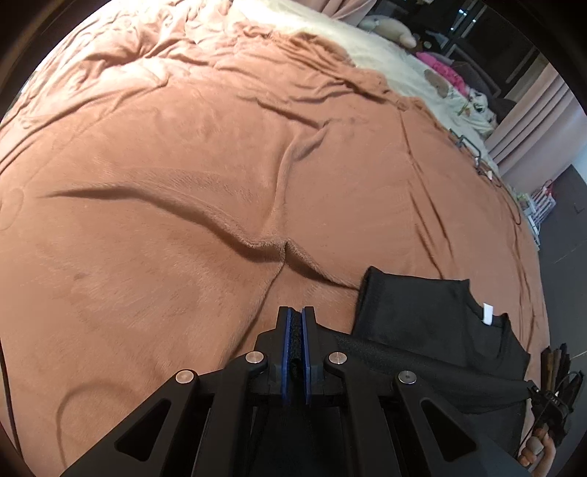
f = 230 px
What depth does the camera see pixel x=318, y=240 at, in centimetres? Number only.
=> 17.2
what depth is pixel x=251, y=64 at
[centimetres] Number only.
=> 30.5
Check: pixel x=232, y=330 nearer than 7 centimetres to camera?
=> nope
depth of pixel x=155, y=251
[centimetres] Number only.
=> 12.1
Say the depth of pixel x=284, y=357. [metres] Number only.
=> 0.078
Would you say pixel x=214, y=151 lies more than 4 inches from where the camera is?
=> yep
